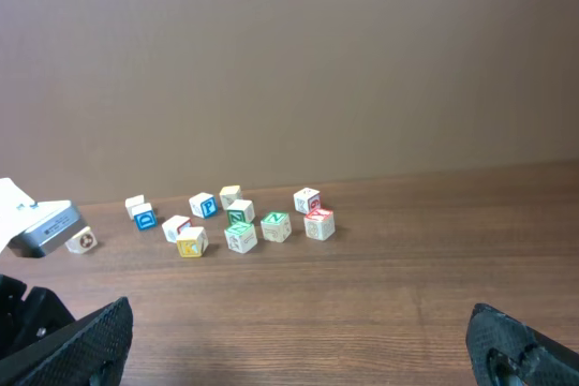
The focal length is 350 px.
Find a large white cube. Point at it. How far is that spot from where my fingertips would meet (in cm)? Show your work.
Where the fingertips would meet: at (299, 320), depth ≈ 9.5 cm
Large white cube: at (240, 210), depth ≈ 51.7 cm
Ahead = object depth - fingertip depth = 51.7 - 9.5 = 42.2 cm
Right of the fingertips ≈ -8.8 cm
Down from the fingertips ≈ -0.8 cm
Distance = √(ahead² + right² + down²) = √(42.2² + (-8.8)² + (-0.8)²) = 43.1 cm
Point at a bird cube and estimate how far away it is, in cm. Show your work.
Position in the image: (240, 234)
Edge pixels: (241, 222), (241, 252)
Size in the image = 252 - 222 = 30 px
Real size ≈ 4.0 cm
Distance from the camera = focal length · real size / size in the image = 350 · 4.0 / 30 = 46.7 cm
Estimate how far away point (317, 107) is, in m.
0.587
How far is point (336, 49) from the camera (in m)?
0.546
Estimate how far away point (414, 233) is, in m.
0.452
